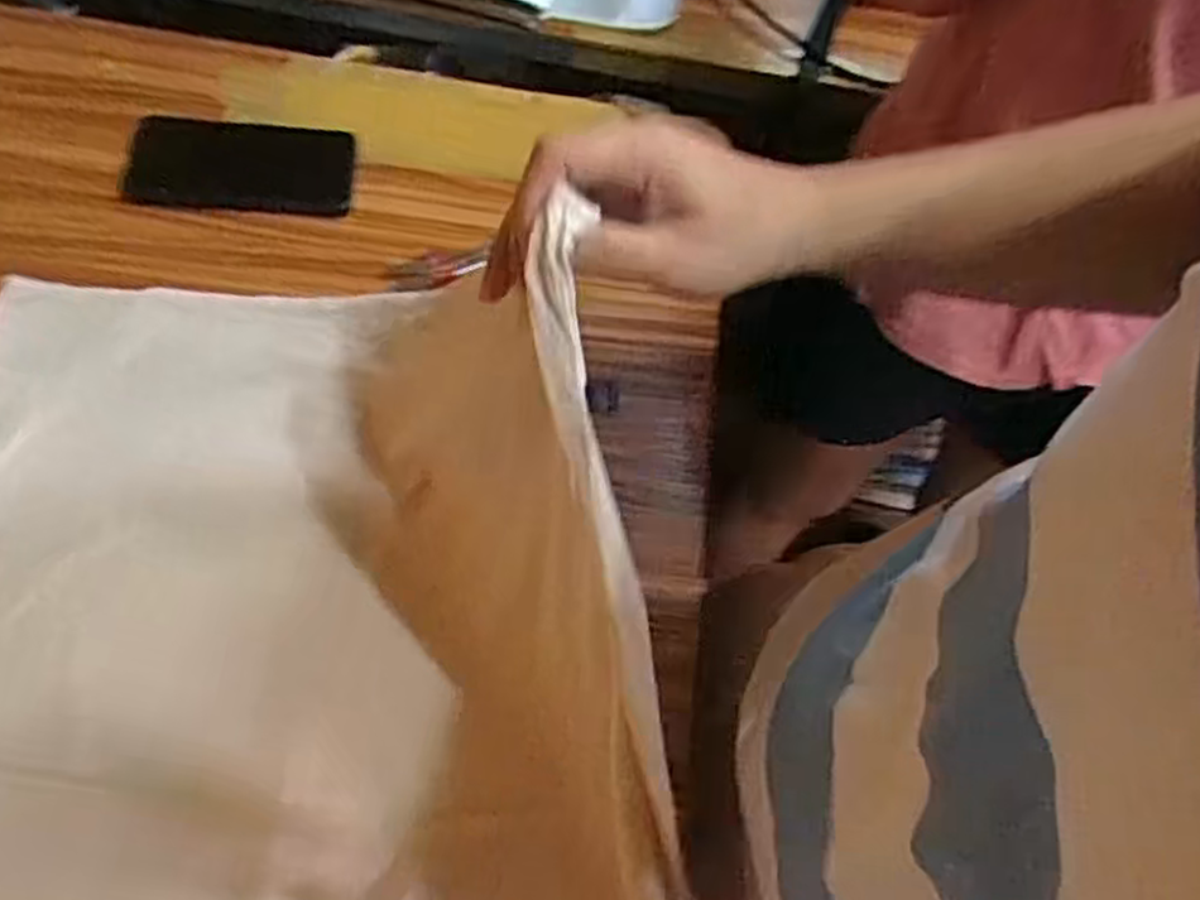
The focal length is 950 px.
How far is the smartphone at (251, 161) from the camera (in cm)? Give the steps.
Edges: (126, 159), (354, 178)
Actual span parallel to the image plane ≈ 17.3 cm
Span in the image = sqrt((354 - 126)^2 + (178 - 159)^2) = 229 px
Depth = focal length * actual span / span in the image = 950 * 17.3 / 229 = 71.8 cm
